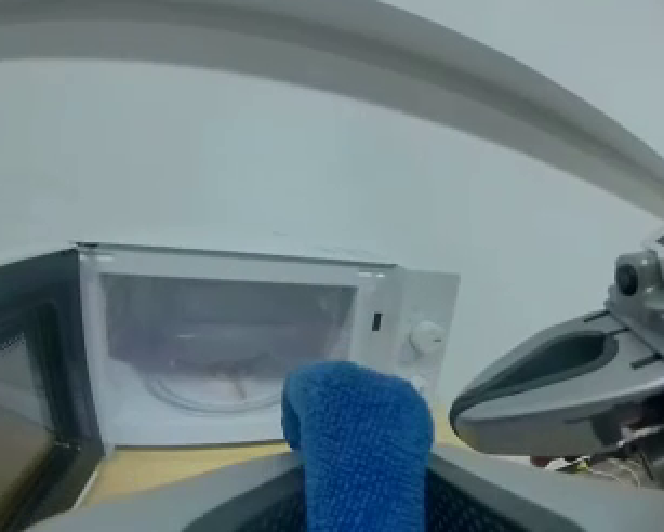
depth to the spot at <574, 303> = 98.9cm.
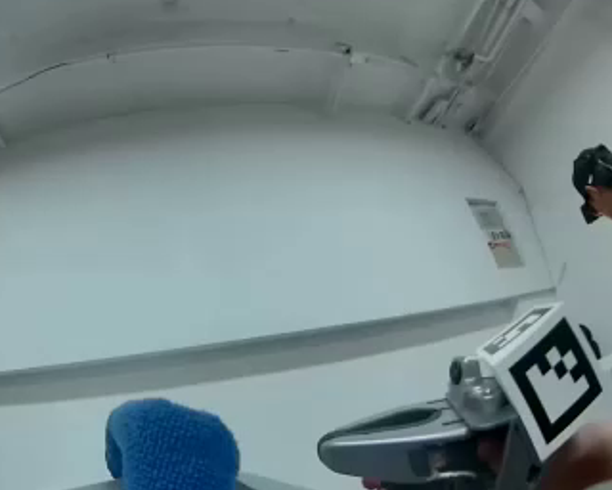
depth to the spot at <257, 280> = 137.3cm.
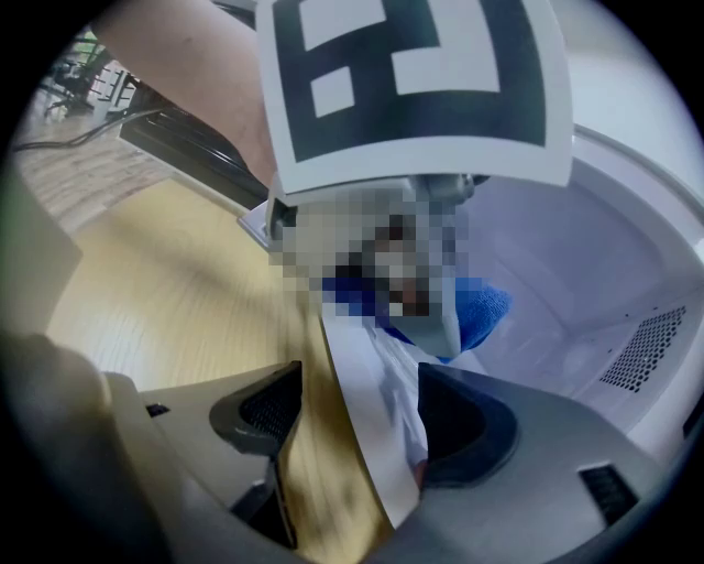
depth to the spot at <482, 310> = 10.5cm.
